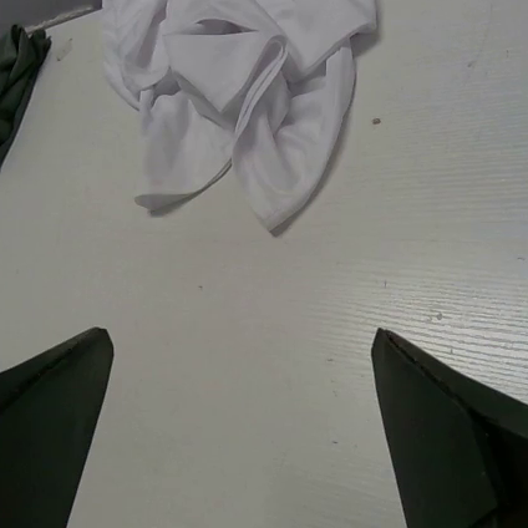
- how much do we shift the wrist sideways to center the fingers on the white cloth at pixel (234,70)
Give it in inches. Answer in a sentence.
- Lining my fingers up with the white cloth at pixel (234,70) takes a sideways move of 0.7 in to the left.
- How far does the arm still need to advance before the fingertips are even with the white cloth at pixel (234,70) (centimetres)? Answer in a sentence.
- Moving straight along its axis, the tool tip reaches the level of the white cloth at pixel (234,70) after 28.8 cm.
